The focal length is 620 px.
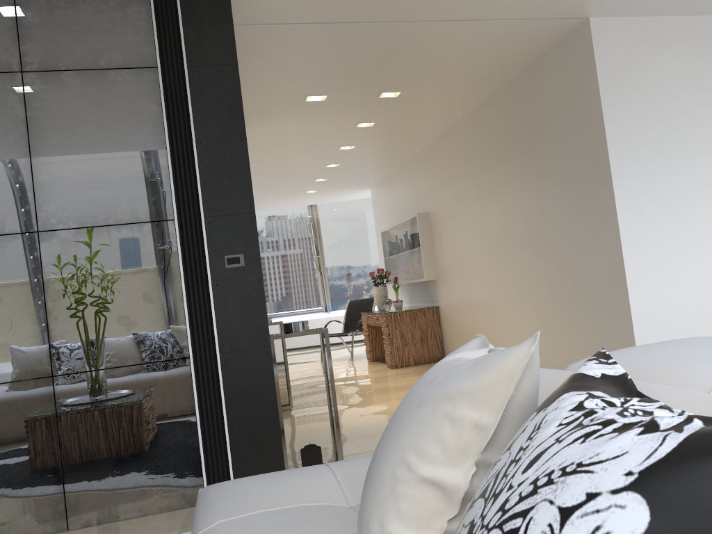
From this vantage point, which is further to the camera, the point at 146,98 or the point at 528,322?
the point at 528,322

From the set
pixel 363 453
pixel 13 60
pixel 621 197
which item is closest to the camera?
pixel 13 60

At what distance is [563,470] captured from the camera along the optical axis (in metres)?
0.63

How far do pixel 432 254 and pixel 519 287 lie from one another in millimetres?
2338

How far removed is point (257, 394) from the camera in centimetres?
350

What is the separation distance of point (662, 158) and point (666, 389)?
430 centimetres

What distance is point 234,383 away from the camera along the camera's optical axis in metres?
3.48

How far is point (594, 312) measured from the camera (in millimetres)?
4979

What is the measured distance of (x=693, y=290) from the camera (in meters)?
4.68

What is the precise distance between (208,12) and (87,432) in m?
2.45

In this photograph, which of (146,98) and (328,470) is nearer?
(328,470)

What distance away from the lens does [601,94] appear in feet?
15.2

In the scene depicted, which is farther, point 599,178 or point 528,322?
point 528,322

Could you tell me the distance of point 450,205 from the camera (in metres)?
7.63

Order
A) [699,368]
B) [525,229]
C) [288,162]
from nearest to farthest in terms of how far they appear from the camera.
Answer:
[699,368] → [525,229] → [288,162]

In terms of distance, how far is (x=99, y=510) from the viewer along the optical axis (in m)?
3.28

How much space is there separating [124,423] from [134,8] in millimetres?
2320

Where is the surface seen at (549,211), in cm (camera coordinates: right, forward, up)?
(172, 547, 49)

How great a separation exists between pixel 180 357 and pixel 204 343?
0.48ft

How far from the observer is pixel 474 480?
958mm

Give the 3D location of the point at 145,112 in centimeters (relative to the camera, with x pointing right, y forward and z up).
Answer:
(-118, 347, 87)

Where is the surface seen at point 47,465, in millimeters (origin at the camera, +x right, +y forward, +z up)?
(-1620, 3238, -1043)

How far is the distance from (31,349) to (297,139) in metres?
4.42
